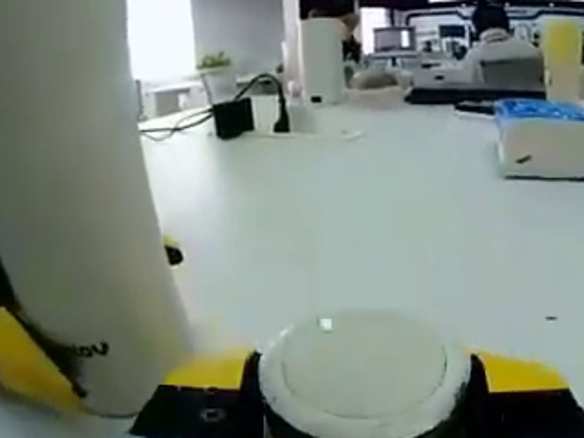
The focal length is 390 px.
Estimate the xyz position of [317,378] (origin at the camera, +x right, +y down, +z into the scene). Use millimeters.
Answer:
(5, 40, 91)

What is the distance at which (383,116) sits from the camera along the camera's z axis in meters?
0.652

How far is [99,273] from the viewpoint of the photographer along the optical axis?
0.363 ft

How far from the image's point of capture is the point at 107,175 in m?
0.108

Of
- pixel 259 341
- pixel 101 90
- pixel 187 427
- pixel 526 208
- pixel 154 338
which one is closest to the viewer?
pixel 187 427

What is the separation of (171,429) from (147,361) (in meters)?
0.059

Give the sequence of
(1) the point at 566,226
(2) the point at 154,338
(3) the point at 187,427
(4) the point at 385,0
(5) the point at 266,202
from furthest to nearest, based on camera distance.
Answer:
(4) the point at 385,0 > (5) the point at 266,202 > (1) the point at 566,226 > (2) the point at 154,338 > (3) the point at 187,427

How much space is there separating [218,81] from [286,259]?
3.741 meters

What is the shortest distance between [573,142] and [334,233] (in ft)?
0.738

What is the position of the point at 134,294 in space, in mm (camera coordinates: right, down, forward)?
(-53, 26, 121)

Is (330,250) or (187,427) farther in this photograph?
(330,250)

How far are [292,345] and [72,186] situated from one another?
0.077 m

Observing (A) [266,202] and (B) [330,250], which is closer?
(B) [330,250]

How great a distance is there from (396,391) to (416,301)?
9.8 centimetres

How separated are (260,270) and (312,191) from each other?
0.130 metres

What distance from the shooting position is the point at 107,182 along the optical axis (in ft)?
0.355

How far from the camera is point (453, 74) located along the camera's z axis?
2421 millimetres

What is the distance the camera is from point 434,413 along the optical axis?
7.9cm

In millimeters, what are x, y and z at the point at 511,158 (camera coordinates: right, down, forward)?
(190, -51, 294)

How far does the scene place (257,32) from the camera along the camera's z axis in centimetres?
591.0

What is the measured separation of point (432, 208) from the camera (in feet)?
0.901

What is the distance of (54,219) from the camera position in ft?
0.326

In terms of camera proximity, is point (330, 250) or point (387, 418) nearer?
point (387, 418)
